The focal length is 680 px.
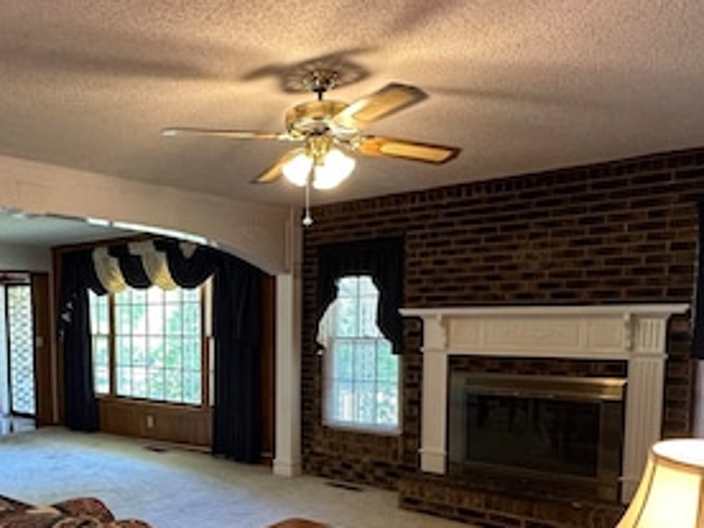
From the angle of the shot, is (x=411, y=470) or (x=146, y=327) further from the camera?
(x=146, y=327)

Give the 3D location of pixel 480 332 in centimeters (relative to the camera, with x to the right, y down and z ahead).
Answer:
(84, 52, 502)

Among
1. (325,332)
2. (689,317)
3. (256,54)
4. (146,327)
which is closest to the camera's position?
(256,54)

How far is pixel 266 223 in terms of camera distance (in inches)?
219

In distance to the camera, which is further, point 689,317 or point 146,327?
point 146,327

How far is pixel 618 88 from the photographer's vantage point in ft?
10.7

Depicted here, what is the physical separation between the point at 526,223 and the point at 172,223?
7.82 ft

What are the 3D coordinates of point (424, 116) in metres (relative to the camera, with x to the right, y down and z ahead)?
(0.28, -0.64, 3.43)

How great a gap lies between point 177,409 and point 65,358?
185cm

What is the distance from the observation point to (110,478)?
5239mm

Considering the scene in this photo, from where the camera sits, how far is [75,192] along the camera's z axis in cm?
401

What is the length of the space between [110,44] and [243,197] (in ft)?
9.49

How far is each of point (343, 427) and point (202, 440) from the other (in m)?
1.81

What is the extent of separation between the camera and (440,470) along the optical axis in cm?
504

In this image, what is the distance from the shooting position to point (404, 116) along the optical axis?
344 cm

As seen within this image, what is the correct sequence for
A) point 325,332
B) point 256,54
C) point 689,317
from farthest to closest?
point 325,332 > point 689,317 > point 256,54

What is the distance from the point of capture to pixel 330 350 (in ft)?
19.2

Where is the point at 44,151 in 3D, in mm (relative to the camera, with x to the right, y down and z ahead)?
(-1694, -615, 3575)

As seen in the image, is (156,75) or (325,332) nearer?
(156,75)

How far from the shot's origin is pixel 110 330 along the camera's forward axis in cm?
755

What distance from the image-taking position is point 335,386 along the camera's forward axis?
5.82 m

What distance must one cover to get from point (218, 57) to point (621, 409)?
133 inches

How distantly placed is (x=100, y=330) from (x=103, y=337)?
100mm
